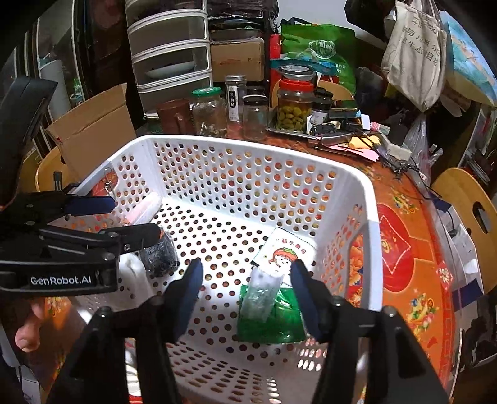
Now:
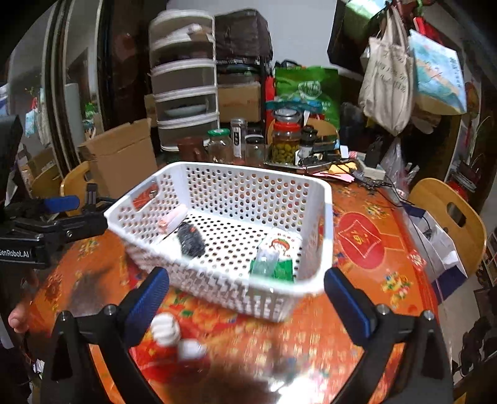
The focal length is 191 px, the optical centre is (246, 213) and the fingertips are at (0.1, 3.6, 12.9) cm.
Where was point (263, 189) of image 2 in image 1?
[263, 175]
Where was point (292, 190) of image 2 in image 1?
[308, 180]
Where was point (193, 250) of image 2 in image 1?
[161, 268]
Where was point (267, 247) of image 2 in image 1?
[267, 262]
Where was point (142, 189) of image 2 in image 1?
[93, 181]
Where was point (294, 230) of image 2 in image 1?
[305, 234]
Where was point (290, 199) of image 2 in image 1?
[305, 192]
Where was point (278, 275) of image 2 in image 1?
[280, 311]
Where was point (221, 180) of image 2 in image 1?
[200, 160]
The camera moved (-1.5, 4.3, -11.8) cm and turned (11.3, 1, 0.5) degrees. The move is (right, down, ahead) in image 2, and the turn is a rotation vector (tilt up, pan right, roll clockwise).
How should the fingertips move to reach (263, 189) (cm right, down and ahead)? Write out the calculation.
Same point in image 1: (263, 175)
Lens distortion: small
Corrected for the turn = (263, 175) rotated by (-11.3, -1, -0.5) degrees = (259, 213)
Parallax in y = 213 - 189 = 24 px
Pixels from centre = 213 - 213 = 0 px
Depth = (focal length * move down - pixels from centre * move ahead) / parallax = (191 * 4.3 - 0 * (-11.8)) / 24 = (821.3 - 0) / 24 = 821.3 / 24 = 34.2 cm
Right of the camera: about 3.2 cm
Down from the camera: about -4.3 cm
Offset = (right, down, depth) - fingertips = (3.2, -4.3, 34.2) - (0.1, 3.6, 12.9) = (3.1, -7.9, 21.3) cm
Between the fingers? no
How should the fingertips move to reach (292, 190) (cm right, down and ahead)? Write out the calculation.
Same point in image 1: (308, 180)
Lens distortion: small
Corrected for the turn = (308, 180) rotated by (-11.3, -1, -0.5) degrees = (303, 218)
Parallax in y = 218 - 190 = 28 px
Pixels from centre = 218 - 213 = 5 px
Depth = (focal length * move down - pixels from centre * move ahead) / parallax = (191 * 4.3 - 5 * (-11.8)) / 28 = (821.3 - (-59)) / 28 = 880.3 / 28 = 31.4 cm
Right of the camera: about 7.7 cm
Down from the camera: about -3.9 cm
Offset = (right, down, depth) - fingertips = (7.7, -3.9, 31.4) - (0.1, 3.6, 12.9) = (7.6, -7.5, 18.5) cm
Between the fingers? no
